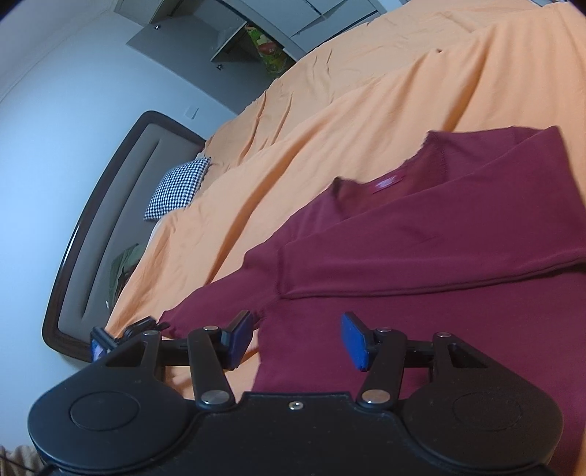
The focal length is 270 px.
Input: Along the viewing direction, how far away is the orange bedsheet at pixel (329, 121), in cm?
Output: Maybe 49.4 cm.
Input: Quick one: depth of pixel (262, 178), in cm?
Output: It's roughly 56.9 cm from the lens.
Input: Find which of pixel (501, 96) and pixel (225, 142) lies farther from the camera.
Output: Pixel (225, 142) is further.
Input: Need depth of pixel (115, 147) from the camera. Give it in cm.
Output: Maybe 167.3 cm.
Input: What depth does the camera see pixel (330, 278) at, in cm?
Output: Looks like 33.4 cm.
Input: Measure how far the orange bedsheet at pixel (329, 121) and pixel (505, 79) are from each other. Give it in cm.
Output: Just about 34.0 cm.
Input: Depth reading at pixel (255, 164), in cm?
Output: About 64.7 cm.
